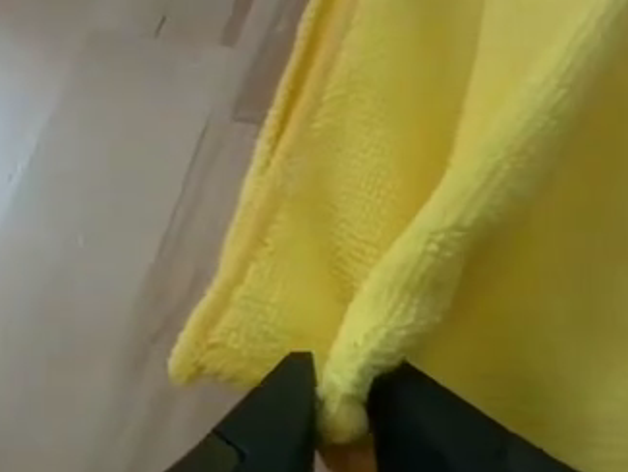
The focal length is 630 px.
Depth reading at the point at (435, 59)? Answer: I'd estimate 13.1cm.
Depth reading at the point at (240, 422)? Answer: I'd estimate 7.5cm.
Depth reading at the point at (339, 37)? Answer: I'd estimate 13.4cm.
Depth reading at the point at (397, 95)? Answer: I'd estimate 12.7cm.
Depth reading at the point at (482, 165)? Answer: I'd estimate 10.7cm.
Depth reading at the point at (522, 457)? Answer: I'd estimate 6.7cm.
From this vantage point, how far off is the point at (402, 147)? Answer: I'd say 12.3cm.
